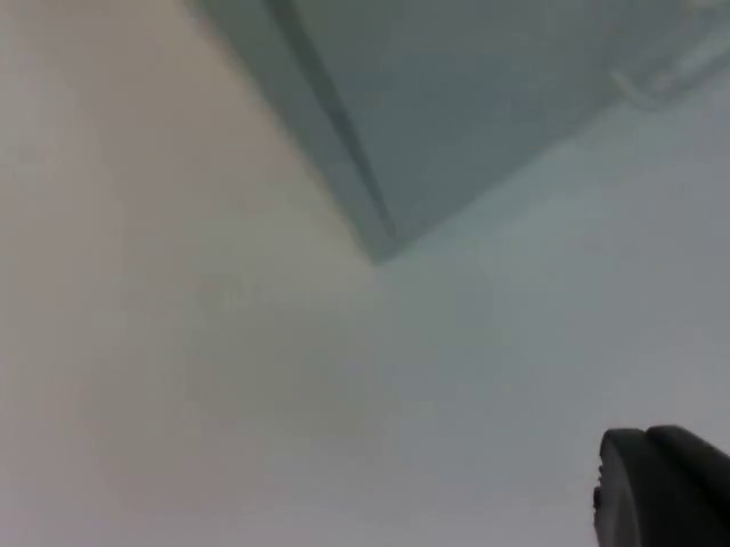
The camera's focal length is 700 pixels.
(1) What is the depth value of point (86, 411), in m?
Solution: 0.389 metres or so.
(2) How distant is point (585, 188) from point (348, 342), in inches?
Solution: Roughly 5.9 inches.
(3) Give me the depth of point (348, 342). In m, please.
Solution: It's 0.375 metres away.
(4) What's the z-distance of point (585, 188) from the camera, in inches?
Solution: That's 14.7 inches.
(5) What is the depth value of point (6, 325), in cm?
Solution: Looks like 40.6 centimetres.
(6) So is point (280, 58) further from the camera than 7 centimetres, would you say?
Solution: Yes.
